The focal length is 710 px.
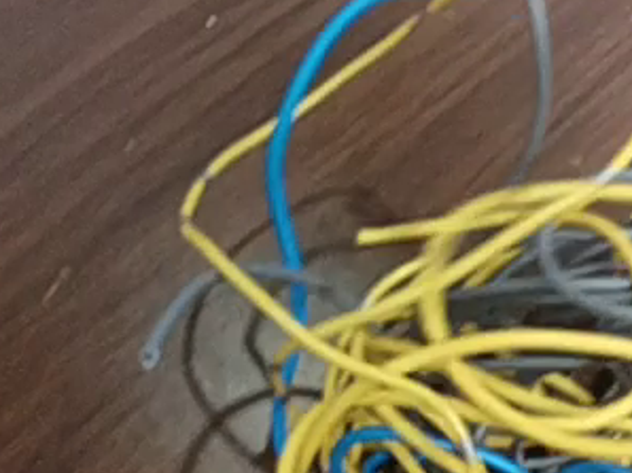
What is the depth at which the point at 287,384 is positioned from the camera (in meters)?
0.12

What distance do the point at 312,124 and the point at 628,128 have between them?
74 millimetres

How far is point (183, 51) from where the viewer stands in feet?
0.50

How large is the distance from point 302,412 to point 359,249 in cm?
3.3

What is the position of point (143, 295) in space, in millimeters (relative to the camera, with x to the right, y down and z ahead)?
(-32, 11, 128)

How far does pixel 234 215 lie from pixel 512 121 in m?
0.06

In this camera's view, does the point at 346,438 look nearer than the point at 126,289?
Yes

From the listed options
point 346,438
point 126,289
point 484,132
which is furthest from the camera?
point 484,132

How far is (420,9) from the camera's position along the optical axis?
0.537 feet

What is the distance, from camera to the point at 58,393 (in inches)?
4.67

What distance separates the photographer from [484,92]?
15.4 centimetres

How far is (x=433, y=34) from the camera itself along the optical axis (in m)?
0.16

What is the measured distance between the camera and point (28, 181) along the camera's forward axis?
13.5cm

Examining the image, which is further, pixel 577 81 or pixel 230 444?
pixel 577 81

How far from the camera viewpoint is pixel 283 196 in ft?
0.46

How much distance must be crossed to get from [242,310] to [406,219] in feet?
0.12

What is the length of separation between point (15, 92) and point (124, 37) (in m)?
0.03

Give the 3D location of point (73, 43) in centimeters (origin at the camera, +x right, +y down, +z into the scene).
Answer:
(-5.5, -4.1, 14.9)

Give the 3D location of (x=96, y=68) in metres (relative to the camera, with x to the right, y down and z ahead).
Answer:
(-0.048, -0.035, 0.147)

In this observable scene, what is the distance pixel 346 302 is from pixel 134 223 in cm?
4.3

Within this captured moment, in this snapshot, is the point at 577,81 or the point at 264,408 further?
the point at 577,81

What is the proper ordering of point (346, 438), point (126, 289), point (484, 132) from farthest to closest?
point (484, 132) > point (126, 289) > point (346, 438)

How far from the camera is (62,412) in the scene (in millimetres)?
117
